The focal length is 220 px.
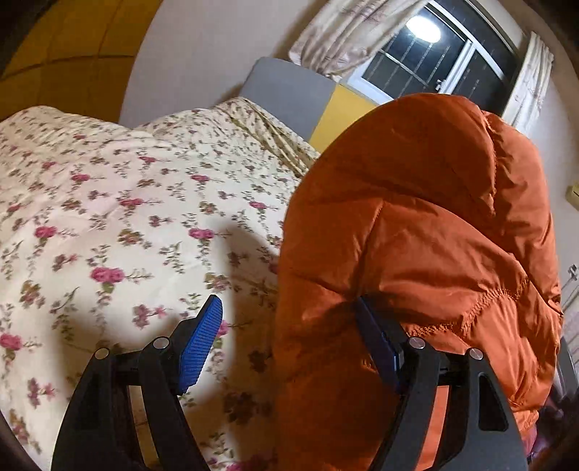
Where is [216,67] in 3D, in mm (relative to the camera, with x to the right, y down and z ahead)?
(-436, -1028, 968)

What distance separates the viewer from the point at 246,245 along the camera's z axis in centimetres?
27.0

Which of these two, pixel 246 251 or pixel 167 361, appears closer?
pixel 167 361

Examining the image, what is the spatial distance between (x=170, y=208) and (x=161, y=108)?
4.571ft

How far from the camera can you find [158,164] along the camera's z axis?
29.7cm

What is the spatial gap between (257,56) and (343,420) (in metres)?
1.433

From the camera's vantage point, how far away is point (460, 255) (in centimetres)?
9.3

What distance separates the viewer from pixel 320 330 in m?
0.115

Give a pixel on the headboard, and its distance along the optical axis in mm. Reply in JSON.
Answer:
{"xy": [289, 90], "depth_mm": 824}

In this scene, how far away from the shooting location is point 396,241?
0.108m

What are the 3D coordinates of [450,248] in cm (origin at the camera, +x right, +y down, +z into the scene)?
(8.4, 0.3, 9.5)

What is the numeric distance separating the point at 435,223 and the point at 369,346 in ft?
0.235

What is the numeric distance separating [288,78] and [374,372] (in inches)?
42.06

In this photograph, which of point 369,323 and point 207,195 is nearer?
point 369,323

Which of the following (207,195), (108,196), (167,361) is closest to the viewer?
(167,361)

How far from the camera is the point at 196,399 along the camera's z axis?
4.64 inches

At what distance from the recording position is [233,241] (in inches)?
10.38

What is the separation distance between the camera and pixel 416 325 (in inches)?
3.62
